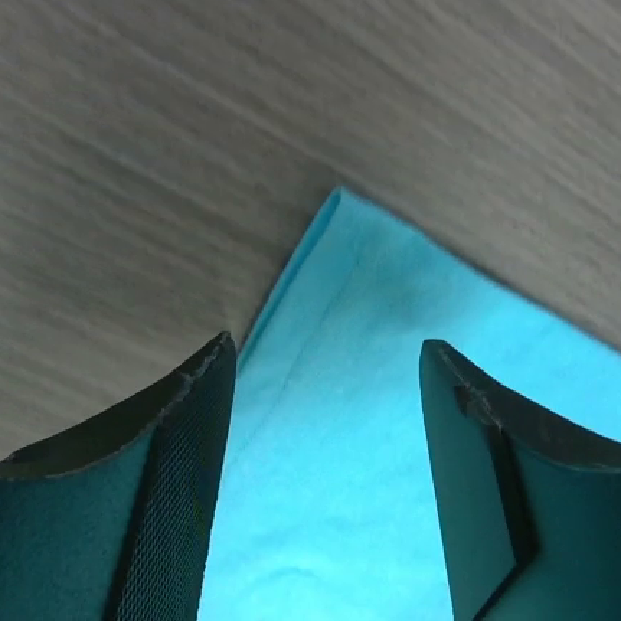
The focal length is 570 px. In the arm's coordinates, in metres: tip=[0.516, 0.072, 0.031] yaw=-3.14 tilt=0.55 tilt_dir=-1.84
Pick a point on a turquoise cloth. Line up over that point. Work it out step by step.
Turquoise cloth: pixel (324, 533)
Where the gripper would land: (324, 327)
Gap right in the image ≈ 0.001 m
Gap up in the image ≈ -0.078 m
Image right, in the arm's axes = (cos(yaw), sin(yaw)) = (cos(-3.14), sin(-3.14)) = (-1.000, -0.002)
Image up, in the arm's axes = (-sin(yaw), cos(yaw)) = (0.002, -1.000)
Move = gap right * image right + gap up * image up = 0.001 * (-1.000, -0.002) + (-0.078) * (0.002, -1.000) = (-0.001, 0.078) m
Target = tip + move = (0.516, 0.072) + (-0.001, 0.078) = (0.515, 0.150) m
Distance to move = sqrt((-0.001)^2 + 0.078^2) = 0.078 m
Lined up before the move (within 0.02 m)? 0.078 >= 0.02, so no
